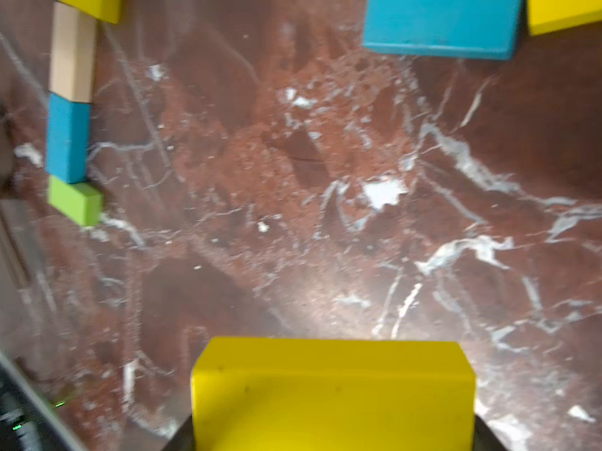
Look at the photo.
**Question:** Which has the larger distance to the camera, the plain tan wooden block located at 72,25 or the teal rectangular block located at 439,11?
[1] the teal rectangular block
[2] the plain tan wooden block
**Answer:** 2

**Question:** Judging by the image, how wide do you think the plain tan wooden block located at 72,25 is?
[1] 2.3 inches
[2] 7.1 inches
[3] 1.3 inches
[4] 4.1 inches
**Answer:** 3

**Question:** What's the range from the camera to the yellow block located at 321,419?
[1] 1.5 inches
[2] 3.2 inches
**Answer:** 2

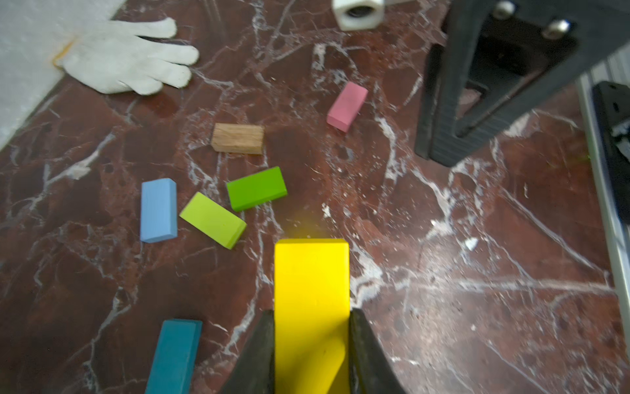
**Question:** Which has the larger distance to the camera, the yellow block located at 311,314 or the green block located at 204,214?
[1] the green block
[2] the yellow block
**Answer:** 1

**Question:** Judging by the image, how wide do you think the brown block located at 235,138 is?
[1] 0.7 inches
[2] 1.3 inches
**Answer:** 2

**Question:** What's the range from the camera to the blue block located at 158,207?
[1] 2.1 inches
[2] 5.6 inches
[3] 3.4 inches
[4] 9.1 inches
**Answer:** 4

